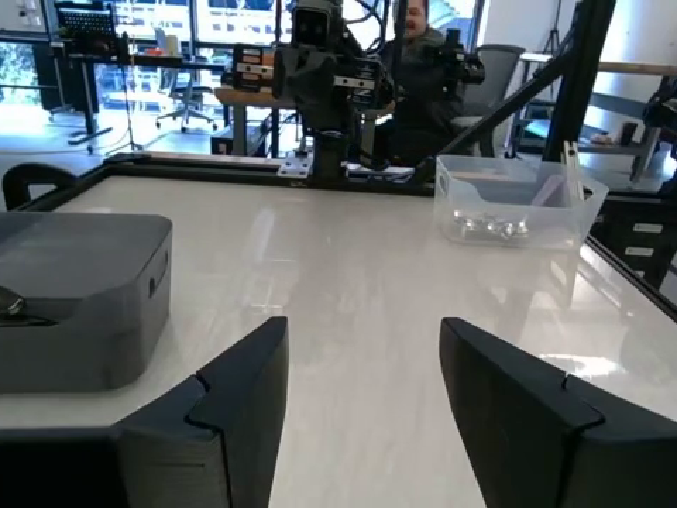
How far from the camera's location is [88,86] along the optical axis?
130.71 inches

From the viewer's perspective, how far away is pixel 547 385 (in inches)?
2.83

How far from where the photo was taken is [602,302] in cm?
47.9

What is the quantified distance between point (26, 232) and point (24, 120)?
156.32 inches

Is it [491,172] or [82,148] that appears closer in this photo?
[491,172]

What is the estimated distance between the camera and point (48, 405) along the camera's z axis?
0.295 meters

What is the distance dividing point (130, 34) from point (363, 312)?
11.679 feet

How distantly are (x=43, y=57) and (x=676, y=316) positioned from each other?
413.5 cm

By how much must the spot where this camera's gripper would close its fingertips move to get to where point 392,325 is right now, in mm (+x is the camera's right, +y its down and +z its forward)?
(42, 44, 305)

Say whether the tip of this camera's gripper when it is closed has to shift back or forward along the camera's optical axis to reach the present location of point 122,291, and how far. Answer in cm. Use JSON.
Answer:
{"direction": "forward", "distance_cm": 17.6}

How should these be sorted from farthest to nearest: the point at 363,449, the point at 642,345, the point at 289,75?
the point at 289,75 → the point at 642,345 → the point at 363,449

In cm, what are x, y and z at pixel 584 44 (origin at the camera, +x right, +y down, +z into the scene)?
(35.7, -30.5, 67.5)

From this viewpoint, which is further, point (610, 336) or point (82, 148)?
point (82, 148)

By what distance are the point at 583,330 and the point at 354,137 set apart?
1.401 ft

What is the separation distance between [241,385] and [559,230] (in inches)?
24.26

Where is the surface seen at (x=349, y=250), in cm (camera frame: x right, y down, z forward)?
(1.2, -0.4, 55.6)

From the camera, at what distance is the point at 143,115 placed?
137.51 inches

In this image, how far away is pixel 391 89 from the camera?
566 millimetres

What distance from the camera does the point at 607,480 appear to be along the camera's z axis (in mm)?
54

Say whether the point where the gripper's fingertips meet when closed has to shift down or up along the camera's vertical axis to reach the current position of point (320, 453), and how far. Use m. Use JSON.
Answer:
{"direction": "down", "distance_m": 0.102}

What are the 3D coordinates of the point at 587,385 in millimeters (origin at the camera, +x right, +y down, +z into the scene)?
(39, 21, 72)

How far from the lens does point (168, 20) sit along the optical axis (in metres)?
3.222

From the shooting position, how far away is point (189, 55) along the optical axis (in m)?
3.330

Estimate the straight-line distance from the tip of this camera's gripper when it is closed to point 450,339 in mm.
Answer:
20

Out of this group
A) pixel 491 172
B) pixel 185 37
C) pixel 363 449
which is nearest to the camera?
pixel 363 449

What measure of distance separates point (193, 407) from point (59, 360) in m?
0.280
